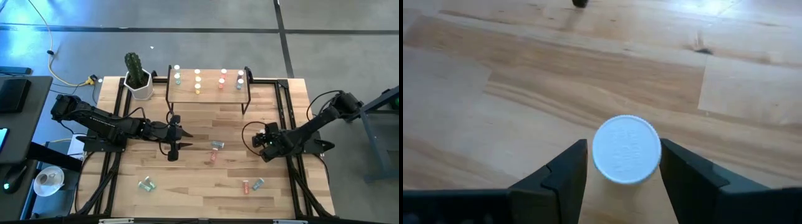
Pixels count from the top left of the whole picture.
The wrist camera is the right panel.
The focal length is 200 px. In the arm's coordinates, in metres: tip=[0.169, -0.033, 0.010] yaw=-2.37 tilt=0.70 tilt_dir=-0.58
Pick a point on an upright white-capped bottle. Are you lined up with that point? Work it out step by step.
Upright white-capped bottle: pixel (626, 149)
Where the gripper would land if lowered vertically: (626, 145)
Gap right in the picture ≈ 0.002 m
Gap up in the picture ≈ -0.005 m
Picture right, in the arm's axes = (cos(yaw), sin(yaw)) = (cos(-2.37), sin(-2.37)) = (-0.717, -0.697)
Picture up, in the arm's axes = (-sin(yaw), cos(yaw)) = (0.697, -0.717)
Move = gap right × picture right + gap up × picture up = 0.002 × (-0.717, -0.697) + (-0.005) × (0.697, -0.717) = (-0.005, 0.002) m
Target = tip + move = (0.169, -0.033) + (-0.005, 0.002) = (0.164, -0.031) m
Distance to move = √((-0.005)² + 0.002²) = 0.005 m
Lined up (within 0.02 m)? 0.005 < 0.02, so yes
